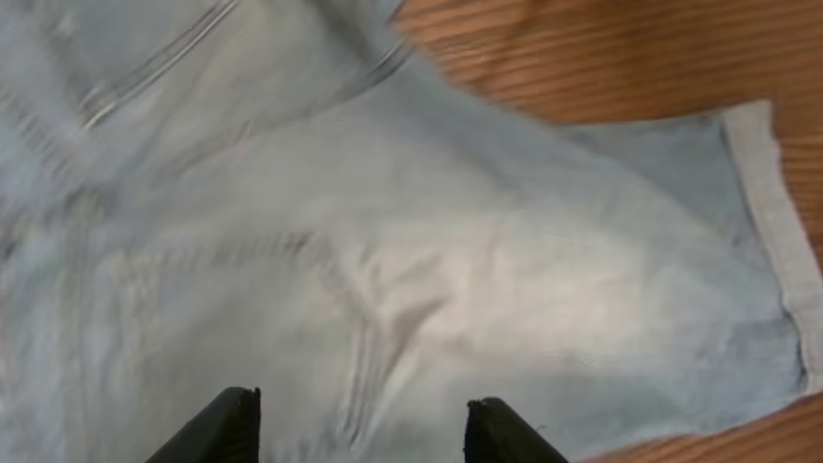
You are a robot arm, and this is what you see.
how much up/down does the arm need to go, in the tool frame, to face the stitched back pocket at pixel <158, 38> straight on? Up 0.4 inches.
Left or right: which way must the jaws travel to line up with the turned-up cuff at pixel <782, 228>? Right.
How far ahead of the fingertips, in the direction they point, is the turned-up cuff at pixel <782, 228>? Approximately 11.3 inches.
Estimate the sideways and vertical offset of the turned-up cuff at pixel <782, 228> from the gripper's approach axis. Right 11.3 inches, then down 4.6 inches.
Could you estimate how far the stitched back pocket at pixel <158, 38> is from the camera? Approximately 13.8 inches.
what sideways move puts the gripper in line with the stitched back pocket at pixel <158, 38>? Left 4.9 inches.
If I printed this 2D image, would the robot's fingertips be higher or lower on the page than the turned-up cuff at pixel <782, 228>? Lower.
